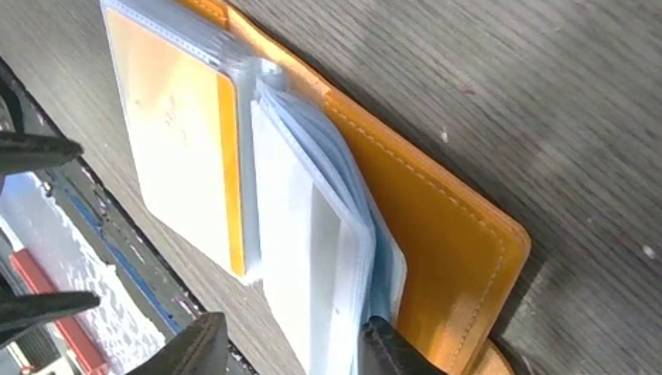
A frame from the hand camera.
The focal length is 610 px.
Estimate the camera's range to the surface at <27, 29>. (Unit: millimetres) 320
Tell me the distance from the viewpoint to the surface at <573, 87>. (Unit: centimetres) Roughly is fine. 10
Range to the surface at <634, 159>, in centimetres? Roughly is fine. 10
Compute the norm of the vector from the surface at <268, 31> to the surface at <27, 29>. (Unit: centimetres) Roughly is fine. 22
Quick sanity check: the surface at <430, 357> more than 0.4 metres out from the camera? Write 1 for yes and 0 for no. 0
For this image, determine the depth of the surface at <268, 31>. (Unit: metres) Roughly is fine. 0.16
